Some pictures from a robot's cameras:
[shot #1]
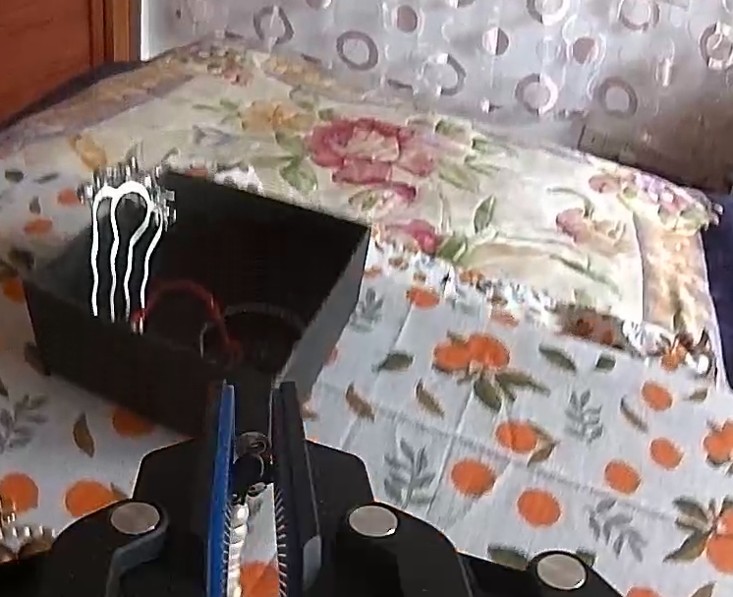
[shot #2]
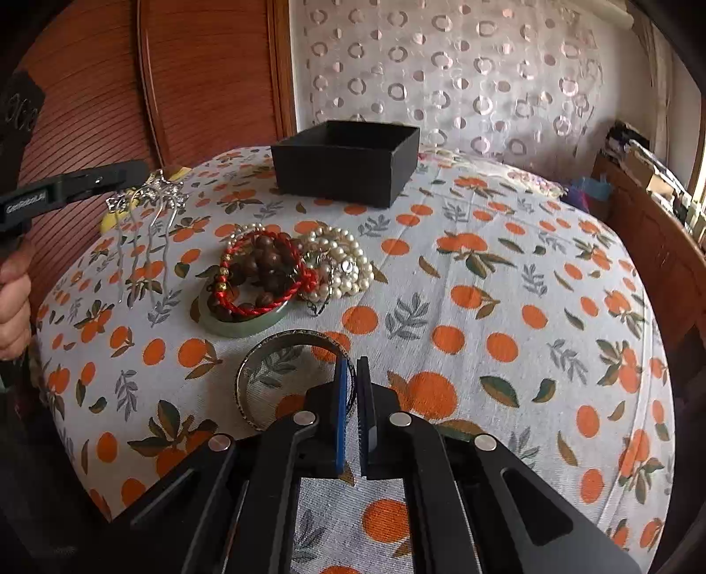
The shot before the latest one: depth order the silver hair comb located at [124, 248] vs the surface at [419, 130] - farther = surface at [419, 130]
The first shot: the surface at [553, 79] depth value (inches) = 76.2
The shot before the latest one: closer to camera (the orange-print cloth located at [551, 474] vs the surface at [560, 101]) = orange-print cloth located at [551, 474]
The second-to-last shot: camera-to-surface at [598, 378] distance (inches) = 13.2
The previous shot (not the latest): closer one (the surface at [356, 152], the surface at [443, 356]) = surface at [443, 356]
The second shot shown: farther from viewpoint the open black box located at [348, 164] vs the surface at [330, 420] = open black box located at [348, 164]
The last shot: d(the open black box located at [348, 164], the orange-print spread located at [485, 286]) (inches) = 6.1
